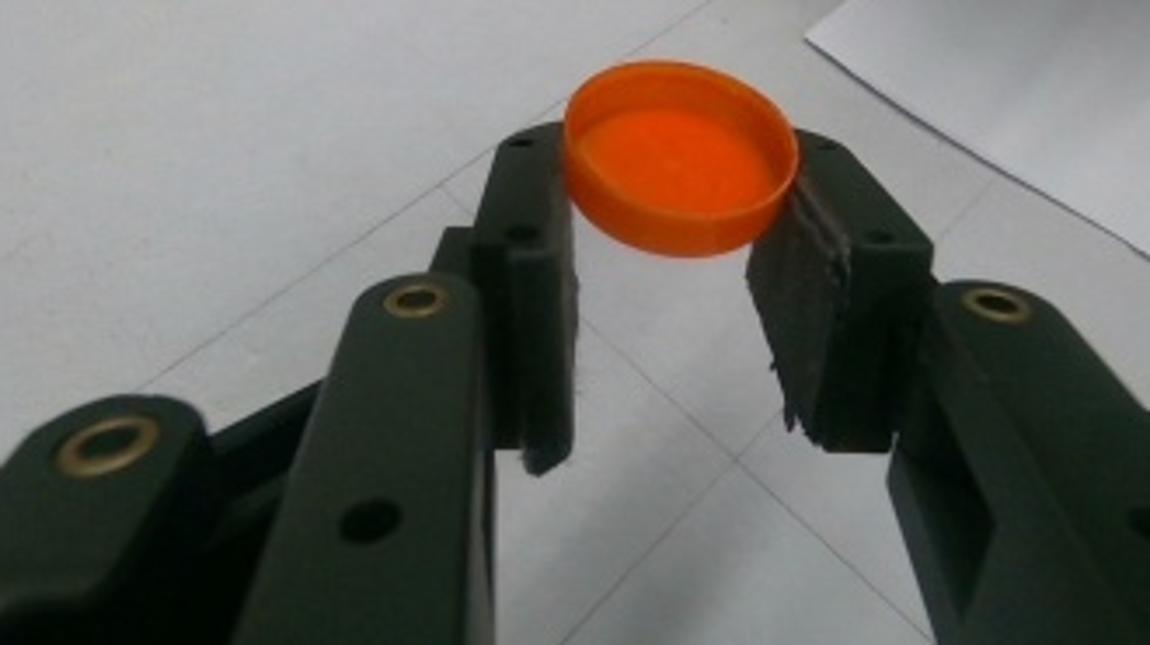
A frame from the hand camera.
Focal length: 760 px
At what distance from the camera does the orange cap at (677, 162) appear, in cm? Looks like 10.6 cm.
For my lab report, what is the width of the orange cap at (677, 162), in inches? roughly 1.2 in
